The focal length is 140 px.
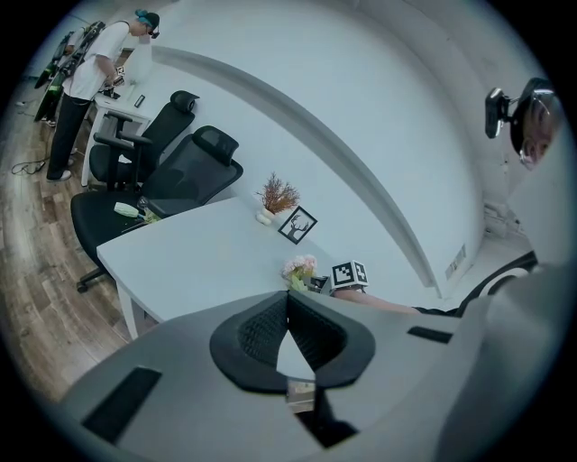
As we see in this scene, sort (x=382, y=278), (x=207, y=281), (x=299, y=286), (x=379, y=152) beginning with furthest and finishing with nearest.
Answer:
(x=382, y=278)
(x=379, y=152)
(x=299, y=286)
(x=207, y=281)

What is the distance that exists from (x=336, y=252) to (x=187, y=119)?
5.487ft

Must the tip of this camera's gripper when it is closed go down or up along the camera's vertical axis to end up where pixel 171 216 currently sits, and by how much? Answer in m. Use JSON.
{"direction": "up", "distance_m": 0.085}

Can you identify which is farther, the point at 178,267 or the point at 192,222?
the point at 192,222

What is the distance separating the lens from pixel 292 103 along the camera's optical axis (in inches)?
29.06

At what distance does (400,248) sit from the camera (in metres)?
1.212

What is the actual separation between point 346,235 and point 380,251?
0.454m

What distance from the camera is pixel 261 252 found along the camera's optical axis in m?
0.488

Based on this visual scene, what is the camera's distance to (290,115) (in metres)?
0.852

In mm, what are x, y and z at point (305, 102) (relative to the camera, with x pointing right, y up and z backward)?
(124, 820, -702)

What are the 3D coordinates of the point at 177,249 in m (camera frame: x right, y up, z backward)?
(-0.232, -0.048, -0.242)

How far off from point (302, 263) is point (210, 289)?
0.289 m

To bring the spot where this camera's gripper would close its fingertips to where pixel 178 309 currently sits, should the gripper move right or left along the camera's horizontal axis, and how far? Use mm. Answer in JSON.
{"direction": "left", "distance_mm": 179}

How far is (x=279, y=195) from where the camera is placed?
680mm

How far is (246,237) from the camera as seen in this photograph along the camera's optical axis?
499 mm

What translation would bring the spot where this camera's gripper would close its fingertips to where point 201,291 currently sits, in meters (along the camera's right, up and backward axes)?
(-0.168, -0.067, -0.109)

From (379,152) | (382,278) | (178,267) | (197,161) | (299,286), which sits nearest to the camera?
(178,267)

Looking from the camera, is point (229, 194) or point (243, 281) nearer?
point (243, 281)

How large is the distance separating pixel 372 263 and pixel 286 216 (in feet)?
3.448

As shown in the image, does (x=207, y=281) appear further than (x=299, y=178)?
No

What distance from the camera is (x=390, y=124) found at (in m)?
0.725

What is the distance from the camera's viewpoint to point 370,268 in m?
1.279

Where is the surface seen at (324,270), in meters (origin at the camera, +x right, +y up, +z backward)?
(0.234, -0.267, -0.803)

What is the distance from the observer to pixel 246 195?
0.955 metres

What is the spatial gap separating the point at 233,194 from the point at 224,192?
0.079 meters

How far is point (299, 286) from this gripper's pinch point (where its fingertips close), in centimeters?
31.8

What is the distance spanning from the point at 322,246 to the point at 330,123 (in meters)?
0.972
